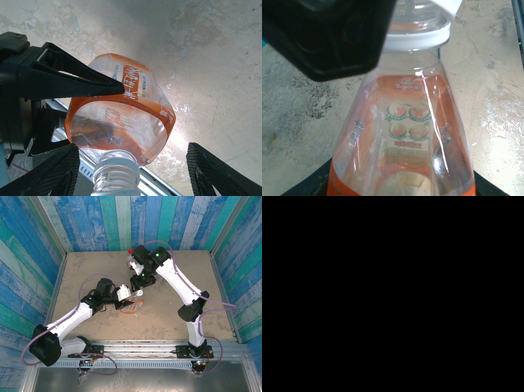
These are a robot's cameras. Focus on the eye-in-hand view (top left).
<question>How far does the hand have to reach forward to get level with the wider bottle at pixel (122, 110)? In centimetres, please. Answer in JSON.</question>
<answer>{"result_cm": 4.4}</answer>
